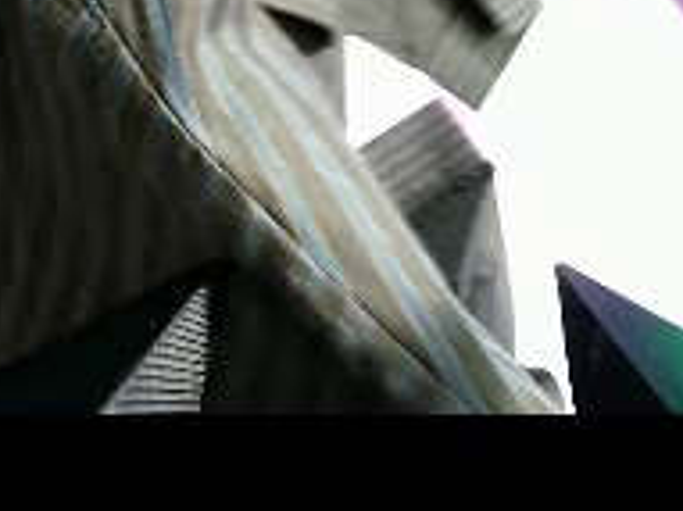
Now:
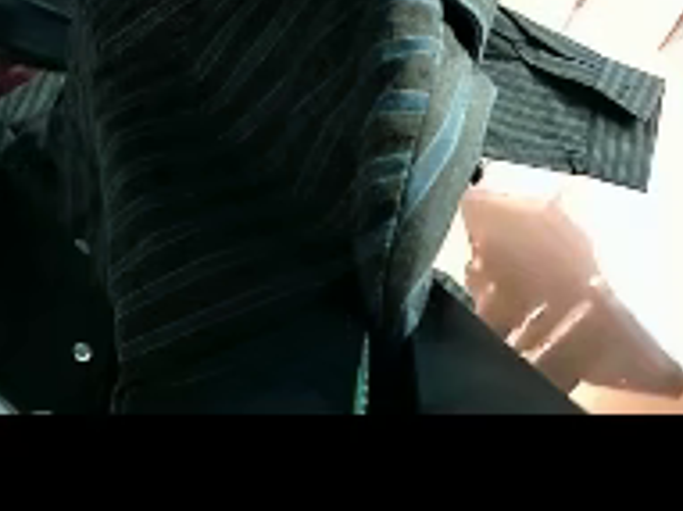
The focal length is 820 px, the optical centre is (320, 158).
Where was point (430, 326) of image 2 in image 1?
on the gripper
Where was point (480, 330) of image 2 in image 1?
on the gripper
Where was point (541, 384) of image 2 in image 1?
on the gripper
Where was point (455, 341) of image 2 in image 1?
on the gripper
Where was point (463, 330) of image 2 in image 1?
on the gripper
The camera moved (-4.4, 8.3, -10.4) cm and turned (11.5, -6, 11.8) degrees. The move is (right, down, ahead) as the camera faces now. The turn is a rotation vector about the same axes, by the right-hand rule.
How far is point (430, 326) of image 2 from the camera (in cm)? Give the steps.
Match in image 1: it moves with the camera, so can't triangulate
Depth ≈ 13.0 cm
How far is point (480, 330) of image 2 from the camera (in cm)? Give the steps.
Match in image 1: it moves with the camera, so can't triangulate
Depth ≈ 12.8 cm
